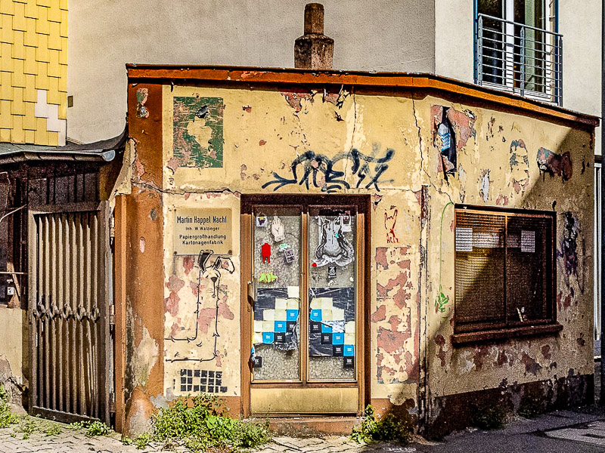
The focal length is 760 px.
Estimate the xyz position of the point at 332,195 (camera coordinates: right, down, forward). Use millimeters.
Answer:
(310, -326, 7939)

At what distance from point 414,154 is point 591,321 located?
12.8 feet

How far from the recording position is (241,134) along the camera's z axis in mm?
7784

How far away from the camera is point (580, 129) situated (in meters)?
10.0

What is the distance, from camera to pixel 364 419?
7.80 meters

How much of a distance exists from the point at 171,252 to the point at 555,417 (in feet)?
16.3

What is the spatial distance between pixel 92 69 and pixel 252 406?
923 centimetres

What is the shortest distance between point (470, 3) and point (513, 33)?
1323 millimetres

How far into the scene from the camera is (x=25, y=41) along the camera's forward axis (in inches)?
557

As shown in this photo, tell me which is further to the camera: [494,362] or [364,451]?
[494,362]

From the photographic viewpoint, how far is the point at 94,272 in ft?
26.3

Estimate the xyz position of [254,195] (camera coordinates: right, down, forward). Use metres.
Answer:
(-0.49, -0.32, 7.87)

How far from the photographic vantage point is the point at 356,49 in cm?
1125

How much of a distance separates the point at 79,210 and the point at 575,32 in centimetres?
856

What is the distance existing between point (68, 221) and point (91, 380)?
1714mm

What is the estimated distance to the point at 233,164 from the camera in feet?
25.5

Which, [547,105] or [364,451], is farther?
[547,105]

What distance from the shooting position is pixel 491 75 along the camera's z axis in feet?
35.1

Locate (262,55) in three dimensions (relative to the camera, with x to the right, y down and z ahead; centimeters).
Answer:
(-66, -277, 1239)

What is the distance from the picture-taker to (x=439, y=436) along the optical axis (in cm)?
799
